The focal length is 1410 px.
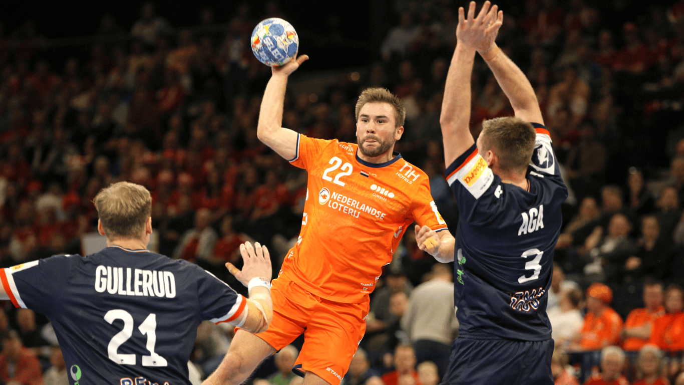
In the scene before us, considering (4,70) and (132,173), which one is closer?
(132,173)

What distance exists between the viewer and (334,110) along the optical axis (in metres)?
34.1

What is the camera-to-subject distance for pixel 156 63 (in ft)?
132

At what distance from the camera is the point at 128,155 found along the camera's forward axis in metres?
35.3

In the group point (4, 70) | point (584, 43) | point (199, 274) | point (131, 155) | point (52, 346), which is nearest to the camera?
point (199, 274)

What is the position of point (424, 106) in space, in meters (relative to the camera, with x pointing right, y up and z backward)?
(1.77, 1.85, -30.30)

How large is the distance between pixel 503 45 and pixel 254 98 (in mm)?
8089

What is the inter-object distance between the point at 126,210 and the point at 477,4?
26943 millimetres

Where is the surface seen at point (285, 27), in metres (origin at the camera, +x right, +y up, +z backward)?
(-0.46, 1.35, -11.59)

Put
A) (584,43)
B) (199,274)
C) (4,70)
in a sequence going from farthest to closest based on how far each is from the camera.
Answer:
(4,70), (584,43), (199,274)

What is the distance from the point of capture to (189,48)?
129 ft

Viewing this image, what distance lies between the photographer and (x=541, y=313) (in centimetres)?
923

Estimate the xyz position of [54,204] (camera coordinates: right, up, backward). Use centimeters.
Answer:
(-708, -29, -3475)

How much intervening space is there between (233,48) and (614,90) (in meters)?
12.9

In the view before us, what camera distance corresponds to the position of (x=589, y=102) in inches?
1067

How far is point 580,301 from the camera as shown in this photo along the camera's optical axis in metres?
20.0

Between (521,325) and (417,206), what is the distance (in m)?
2.47

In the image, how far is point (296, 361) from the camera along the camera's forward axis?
1095 cm

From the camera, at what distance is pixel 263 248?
29.5ft

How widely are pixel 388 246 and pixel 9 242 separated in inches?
894

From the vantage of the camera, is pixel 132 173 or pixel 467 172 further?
pixel 132 173

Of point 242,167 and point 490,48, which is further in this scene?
point 242,167

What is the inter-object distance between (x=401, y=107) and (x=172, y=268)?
4054mm
